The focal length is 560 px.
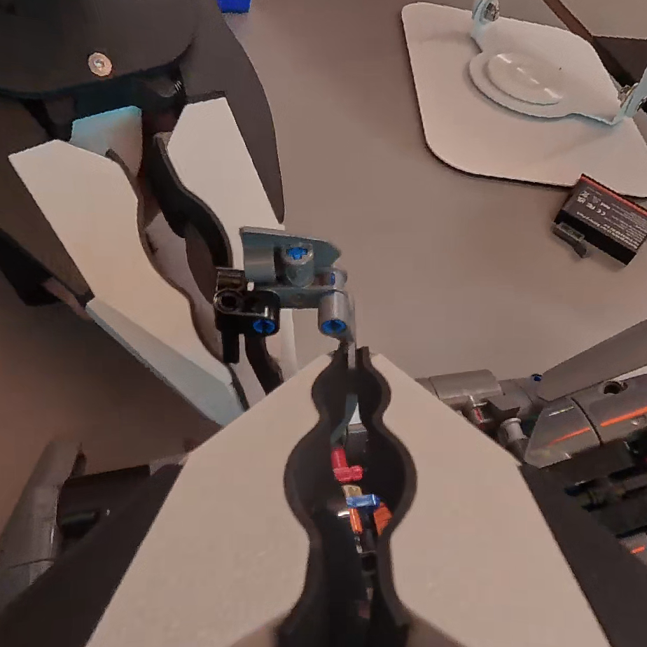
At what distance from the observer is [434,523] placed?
79mm

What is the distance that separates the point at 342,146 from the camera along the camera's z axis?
0.366 metres

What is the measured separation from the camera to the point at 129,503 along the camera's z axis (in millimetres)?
84

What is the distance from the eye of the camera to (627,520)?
0.467 feet

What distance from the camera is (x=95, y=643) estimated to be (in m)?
0.062

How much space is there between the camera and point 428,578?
2.74 inches

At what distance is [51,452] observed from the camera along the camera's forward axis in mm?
171

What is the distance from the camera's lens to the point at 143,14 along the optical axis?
0.177 m

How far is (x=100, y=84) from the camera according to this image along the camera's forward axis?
0.557 ft
